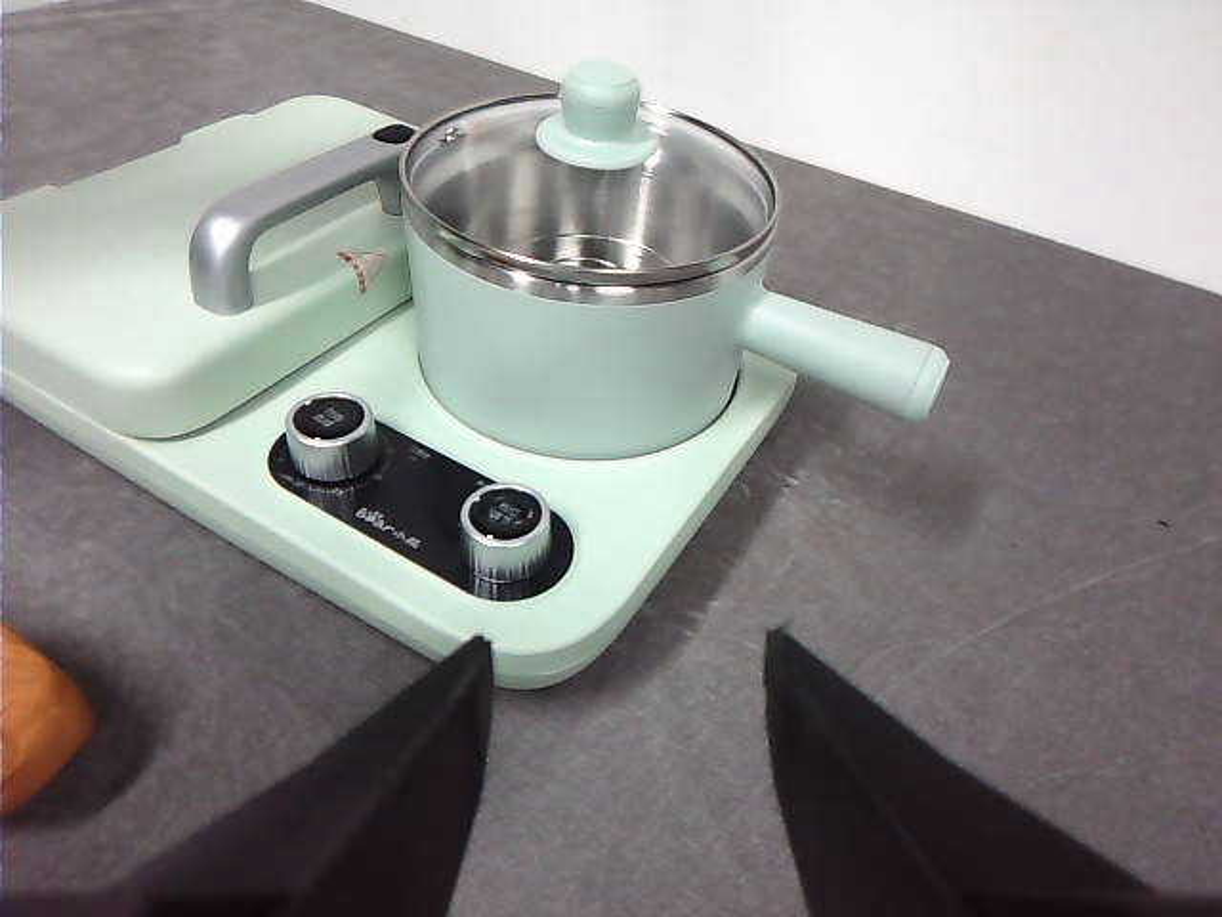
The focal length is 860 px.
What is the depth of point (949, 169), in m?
0.706
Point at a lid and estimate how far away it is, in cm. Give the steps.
Location: (608, 161)
Edges: (403, 176), (768, 172)
Span in the image = √((768 - 403)² + (176 - 172)²) = 365 px
Physical span ≈ 15.5 cm
Distance = focal length × physical span / span in the image = 860 × 15.5 / 365 = 36.5 cm
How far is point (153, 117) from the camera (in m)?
0.680
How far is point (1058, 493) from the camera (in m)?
0.467
